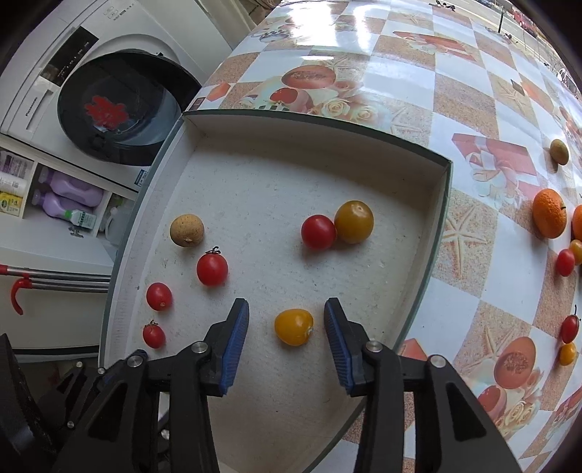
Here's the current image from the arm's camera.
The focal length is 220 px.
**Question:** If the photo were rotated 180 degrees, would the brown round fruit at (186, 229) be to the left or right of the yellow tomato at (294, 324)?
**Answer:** right

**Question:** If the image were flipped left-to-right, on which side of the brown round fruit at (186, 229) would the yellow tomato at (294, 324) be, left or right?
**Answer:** left

